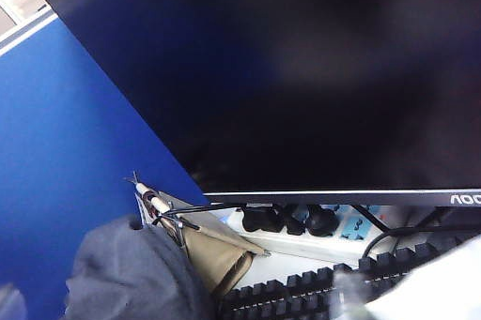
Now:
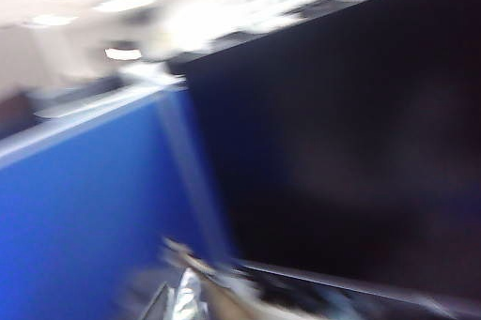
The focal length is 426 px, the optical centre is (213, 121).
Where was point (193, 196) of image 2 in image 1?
hidden
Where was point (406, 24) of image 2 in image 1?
out of view
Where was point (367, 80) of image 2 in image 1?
out of view
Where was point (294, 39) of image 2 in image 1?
out of view
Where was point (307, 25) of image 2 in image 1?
out of view
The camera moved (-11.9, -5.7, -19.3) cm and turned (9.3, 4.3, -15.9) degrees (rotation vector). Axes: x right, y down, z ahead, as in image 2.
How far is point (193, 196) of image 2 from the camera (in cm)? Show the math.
Match in image 1: hidden, so can't triangulate
Depth: about 96.4 cm
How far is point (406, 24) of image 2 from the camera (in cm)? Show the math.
Match in image 1: out of view, so can't triangulate
Depth: about 39.2 cm
